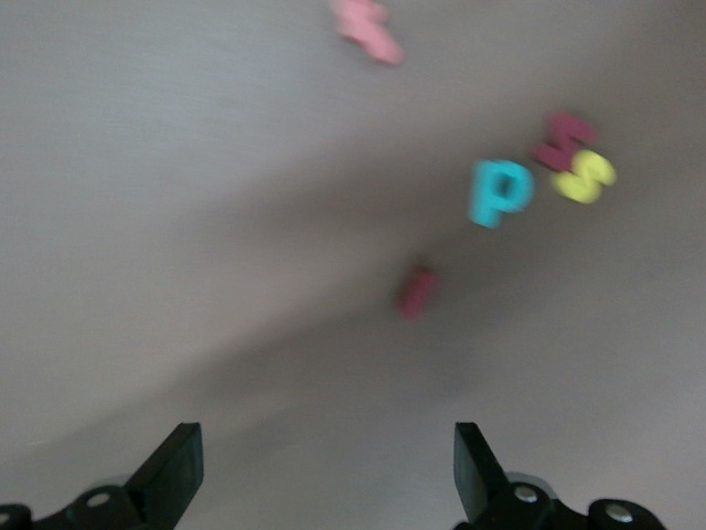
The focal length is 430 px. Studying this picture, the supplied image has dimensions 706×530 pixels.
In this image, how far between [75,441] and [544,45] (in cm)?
31.3

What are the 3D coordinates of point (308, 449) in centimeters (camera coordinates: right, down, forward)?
(-2.8, 10.5, 24.9)

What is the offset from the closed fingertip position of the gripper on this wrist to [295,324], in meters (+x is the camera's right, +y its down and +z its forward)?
(-0.022, -0.034, 0.061)

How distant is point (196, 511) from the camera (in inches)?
9.90

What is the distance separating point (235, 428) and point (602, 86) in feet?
0.86

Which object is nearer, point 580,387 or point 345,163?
point 345,163

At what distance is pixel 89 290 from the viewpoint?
0.21 m

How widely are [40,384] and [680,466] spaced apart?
0.40 m

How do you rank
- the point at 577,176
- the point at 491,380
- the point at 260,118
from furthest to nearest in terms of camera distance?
the point at 491,380 > the point at 577,176 > the point at 260,118

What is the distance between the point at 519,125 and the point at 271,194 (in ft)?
0.41

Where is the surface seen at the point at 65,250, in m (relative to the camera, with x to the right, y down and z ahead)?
(-0.137, -0.009, 0.199)

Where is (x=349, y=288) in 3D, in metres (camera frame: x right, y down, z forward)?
(-0.004, 0.010, 0.223)

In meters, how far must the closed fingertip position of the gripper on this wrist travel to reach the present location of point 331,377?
0.07

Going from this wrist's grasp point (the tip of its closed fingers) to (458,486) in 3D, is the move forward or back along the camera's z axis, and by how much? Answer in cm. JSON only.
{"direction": "back", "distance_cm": 2.2}

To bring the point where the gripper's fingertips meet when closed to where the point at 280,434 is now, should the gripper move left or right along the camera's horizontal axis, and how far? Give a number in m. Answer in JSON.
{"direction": "left", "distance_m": 0.033}

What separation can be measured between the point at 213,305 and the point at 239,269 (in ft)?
0.08

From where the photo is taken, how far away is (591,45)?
203mm

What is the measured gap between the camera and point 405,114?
0.662 feet

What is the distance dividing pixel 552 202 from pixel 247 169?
0.512ft

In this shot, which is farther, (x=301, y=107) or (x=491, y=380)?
(x=491, y=380)

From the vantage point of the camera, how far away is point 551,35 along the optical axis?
7.86 inches

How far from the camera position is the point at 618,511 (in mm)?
94

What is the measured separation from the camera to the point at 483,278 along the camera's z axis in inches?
9.12

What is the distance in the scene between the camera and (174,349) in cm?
22.1

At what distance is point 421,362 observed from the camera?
242mm

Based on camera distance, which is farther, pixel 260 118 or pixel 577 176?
pixel 577 176

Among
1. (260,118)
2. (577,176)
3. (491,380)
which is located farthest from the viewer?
(491,380)
